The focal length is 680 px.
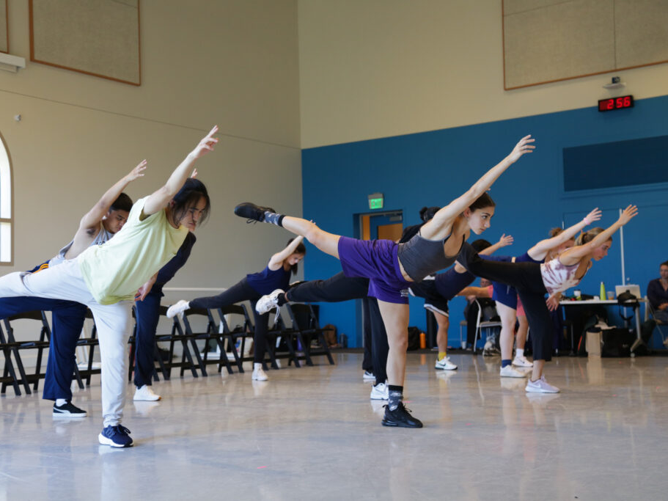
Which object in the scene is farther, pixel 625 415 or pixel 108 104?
pixel 108 104

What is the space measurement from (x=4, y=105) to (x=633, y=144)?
9.67m

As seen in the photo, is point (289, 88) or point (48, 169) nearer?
point (48, 169)

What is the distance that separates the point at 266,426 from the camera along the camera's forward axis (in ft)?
13.2

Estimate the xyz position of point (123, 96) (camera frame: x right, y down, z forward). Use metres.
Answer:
(-3.50, -2.56, 11.30)

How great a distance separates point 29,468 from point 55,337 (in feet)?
5.24

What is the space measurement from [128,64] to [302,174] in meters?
4.59

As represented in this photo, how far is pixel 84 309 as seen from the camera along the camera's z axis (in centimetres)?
450

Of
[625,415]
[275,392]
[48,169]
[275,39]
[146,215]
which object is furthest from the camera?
[275,39]

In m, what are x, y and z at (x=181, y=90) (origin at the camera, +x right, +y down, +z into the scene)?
(-2.75, -2.88, 12.26)

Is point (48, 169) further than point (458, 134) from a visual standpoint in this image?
No

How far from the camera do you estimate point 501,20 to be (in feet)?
40.3

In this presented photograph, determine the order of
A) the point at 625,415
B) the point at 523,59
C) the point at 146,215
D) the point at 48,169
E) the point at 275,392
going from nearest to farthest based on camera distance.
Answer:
the point at 146,215 < the point at 625,415 < the point at 275,392 < the point at 48,169 < the point at 523,59

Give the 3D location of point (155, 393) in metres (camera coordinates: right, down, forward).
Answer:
(-1.45, 1.16, 5.53)

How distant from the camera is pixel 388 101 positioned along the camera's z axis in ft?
44.7

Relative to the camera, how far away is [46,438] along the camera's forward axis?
377 centimetres

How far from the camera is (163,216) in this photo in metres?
3.38

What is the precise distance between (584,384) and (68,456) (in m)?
4.41

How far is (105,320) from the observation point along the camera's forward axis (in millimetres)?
3530

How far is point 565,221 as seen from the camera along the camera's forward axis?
38.0 feet

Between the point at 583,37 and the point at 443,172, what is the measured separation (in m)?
3.27

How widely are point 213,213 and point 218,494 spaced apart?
1037cm

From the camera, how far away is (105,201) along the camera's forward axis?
3.67 metres
